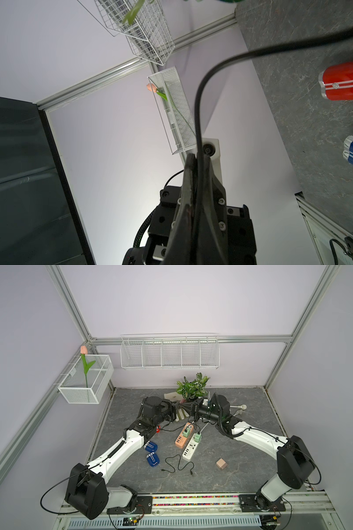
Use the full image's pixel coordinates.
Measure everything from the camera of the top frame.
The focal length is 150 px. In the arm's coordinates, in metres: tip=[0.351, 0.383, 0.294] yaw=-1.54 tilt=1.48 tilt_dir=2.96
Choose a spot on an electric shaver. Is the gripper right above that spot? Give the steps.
Electric shaver: pixel (347, 80)
Spot straight below the gripper: (212, 206)
Error right in the picture: about 0.006 m
Error up in the picture: about -0.154 m (measured parallel to the ground, though from here the point appears above the landing spot)
Picture right, in the arm's axes = (cos(yaw), sin(yaw)) = (cos(-1.54), sin(-1.54)) = (0.031, -1.000)
Picture up, in the arm's axes = (-sin(yaw), cos(yaw)) = (1.000, 0.031)
Move = error right * picture right + error up * picture up = 0.006 * (0.031, -1.000) + (-0.154) * (1.000, 0.031) = (-0.154, -0.011) m
New position = tip + move = (0.351, 0.383) + (-0.154, -0.011) = (0.197, 0.372) m
Distance to move = sqrt((-0.154)^2 + (-0.011)^2) = 0.154 m
Lined up (within 0.02 m)? 0.154 >= 0.02, so no
